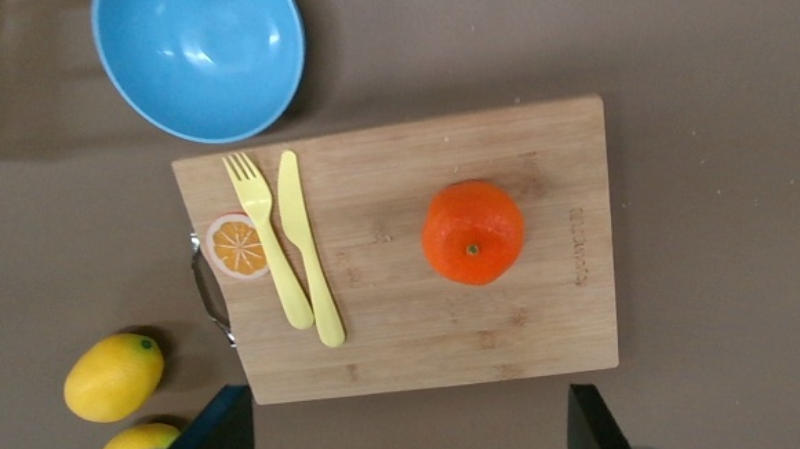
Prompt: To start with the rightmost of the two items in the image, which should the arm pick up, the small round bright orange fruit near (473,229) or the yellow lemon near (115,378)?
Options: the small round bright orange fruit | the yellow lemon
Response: the small round bright orange fruit

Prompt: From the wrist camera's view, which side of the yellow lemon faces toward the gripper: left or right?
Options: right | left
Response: right

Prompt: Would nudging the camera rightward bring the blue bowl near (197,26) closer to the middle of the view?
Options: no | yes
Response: no

